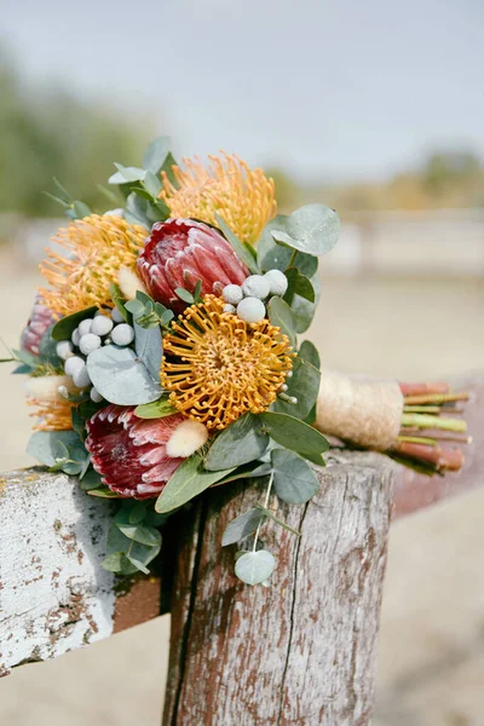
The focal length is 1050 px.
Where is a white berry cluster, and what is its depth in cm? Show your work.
Pixel: (92, 341)
Edge pixels: (69, 375), (117, 310)
Span in the image = sqrt((117 - 69)^2 + (375 - 310)^2) = 81 px
True span: about 6.3 cm
Distance from the camera = focal length * true span / span in the image = 1050 * 6.3 / 81 = 81.7 cm
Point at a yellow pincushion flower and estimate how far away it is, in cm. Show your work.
Pixel: (223, 364)
Edge pixels: (163, 358), (288, 370)
Span in the image = sqrt((288 - 163)^2 + (370 - 358)^2) = 126 px
True span: about 9.3 cm
Distance from the camera = focal length * true span / span in the image = 1050 * 9.3 / 126 = 77.5 cm
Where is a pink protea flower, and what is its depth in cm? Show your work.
Pixel: (139, 449)
Edge pixels: (90, 451), (203, 443)
Span in the image = sqrt((203 - 90)^2 + (451 - 443)^2) = 113 px
True span: about 8.6 cm
Distance from the camera = focal length * true span / span in the image = 1050 * 8.6 / 113 = 79.9 cm
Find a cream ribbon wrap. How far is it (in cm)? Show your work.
Pixel: (359, 410)
Edge pixels: (318, 395), (399, 425)
Span in the image = sqrt((399 - 318)^2 + (425 - 395)^2) = 86 px
True span: about 8.1 cm
Distance from the camera = focal length * true span / span in the image = 1050 * 8.1 / 86 = 98.9 cm
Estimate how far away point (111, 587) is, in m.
0.876
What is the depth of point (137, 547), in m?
0.851
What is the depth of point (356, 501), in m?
0.857
